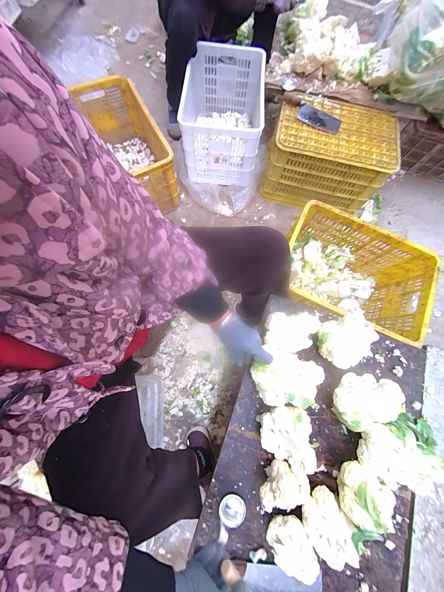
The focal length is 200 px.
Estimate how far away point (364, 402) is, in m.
0.481
